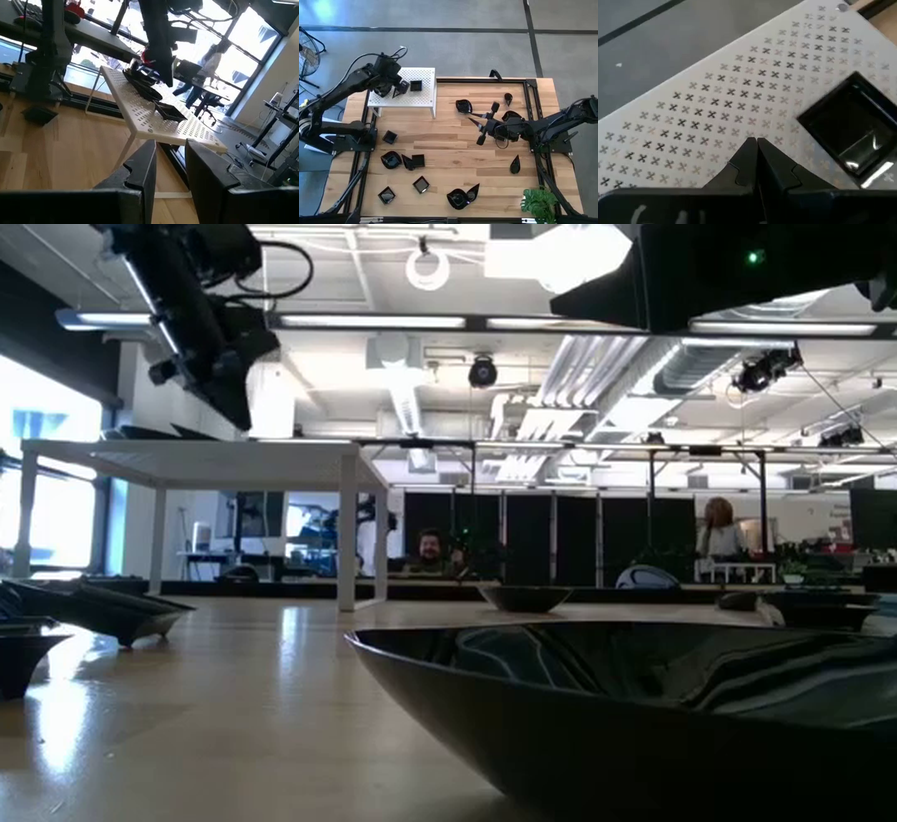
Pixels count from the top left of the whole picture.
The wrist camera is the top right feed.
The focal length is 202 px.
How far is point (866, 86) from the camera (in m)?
0.15
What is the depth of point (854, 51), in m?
0.17
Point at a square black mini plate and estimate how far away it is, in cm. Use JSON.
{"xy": [861, 127], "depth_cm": 14.8}
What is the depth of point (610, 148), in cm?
16.2
